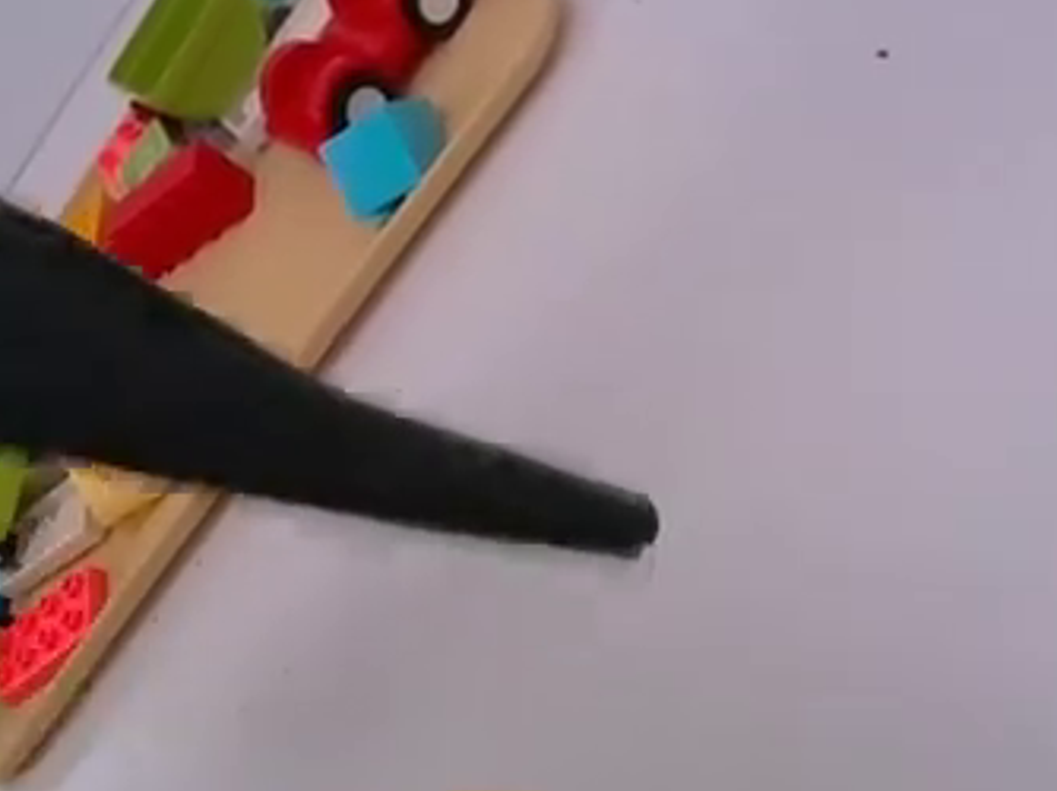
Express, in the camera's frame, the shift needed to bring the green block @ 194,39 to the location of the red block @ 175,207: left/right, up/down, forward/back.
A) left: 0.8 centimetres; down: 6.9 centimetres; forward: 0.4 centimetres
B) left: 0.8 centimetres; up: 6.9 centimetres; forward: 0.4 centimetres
A
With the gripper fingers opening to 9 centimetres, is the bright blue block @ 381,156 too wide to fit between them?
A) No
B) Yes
A
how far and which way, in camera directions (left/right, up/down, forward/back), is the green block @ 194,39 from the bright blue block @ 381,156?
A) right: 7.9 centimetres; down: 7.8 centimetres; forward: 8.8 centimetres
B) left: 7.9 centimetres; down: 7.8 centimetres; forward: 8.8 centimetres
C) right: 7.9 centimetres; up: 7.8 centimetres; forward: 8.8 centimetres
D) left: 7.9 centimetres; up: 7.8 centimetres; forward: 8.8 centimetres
D
